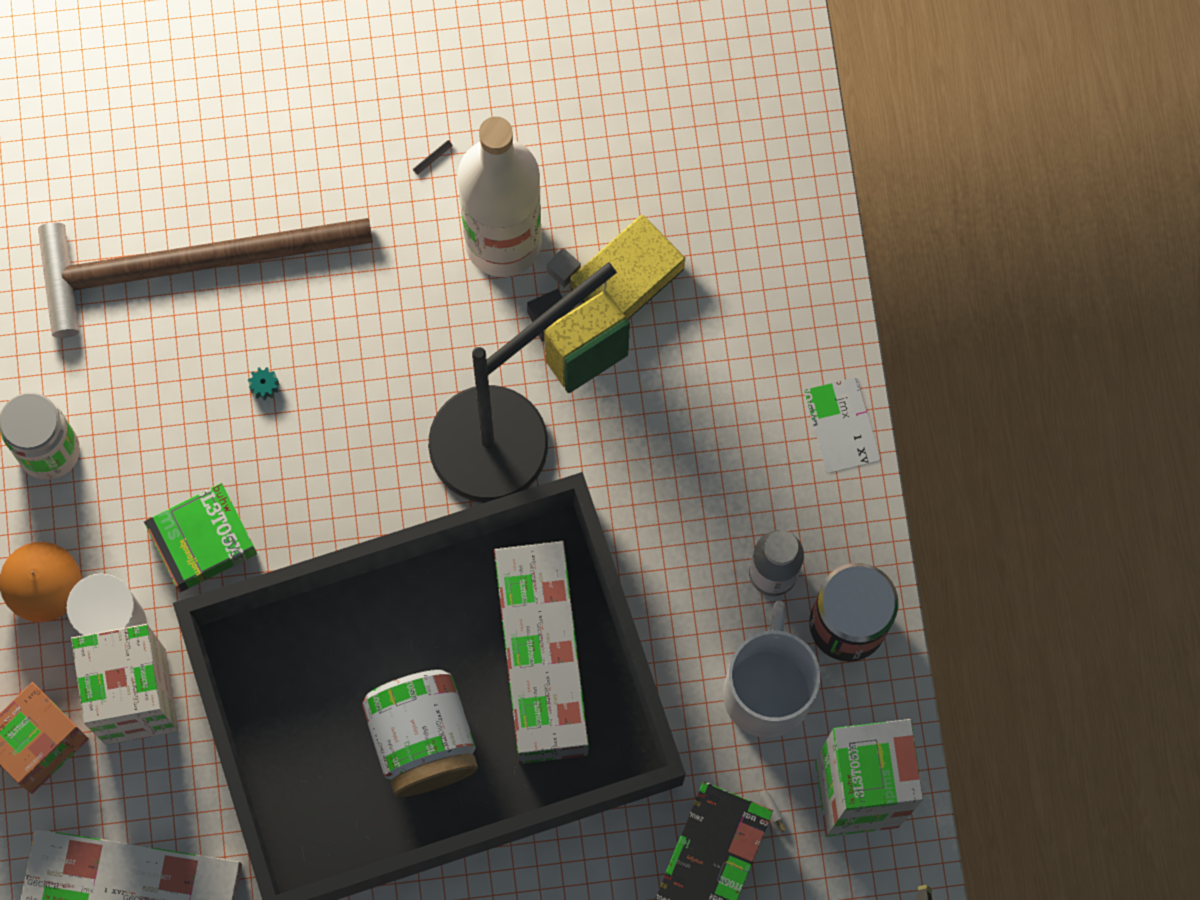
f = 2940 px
1. depth from camera for the gear located at <261, 387>
Approximately 9.3 feet
2. Depth reading at point <102, 779>?
Approximately 9.0 feet
3. What is the depth value of the can located at <853, 612>?
Approximately 8.8 feet
4. Report the point-to-point distance between the gear located at <261, 387> and point <52, 660>.
Approximately 1.1 feet
5. How far away from the viewer does the jar located at <39, 436> sit?
Approximately 8.9 feet
